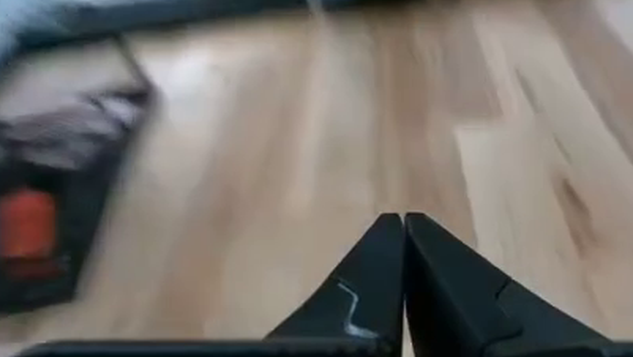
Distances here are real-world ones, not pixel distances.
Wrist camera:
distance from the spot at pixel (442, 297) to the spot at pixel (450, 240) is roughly 18 mm
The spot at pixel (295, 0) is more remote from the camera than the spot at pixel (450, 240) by 393 mm.
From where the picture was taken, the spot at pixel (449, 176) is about 277 mm away.
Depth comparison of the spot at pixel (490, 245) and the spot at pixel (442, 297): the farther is the spot at pixel (490, 245).
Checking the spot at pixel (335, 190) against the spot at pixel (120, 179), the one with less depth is the spot at pixel (335, 190).
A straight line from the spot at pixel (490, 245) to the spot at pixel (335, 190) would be 92 mm long.
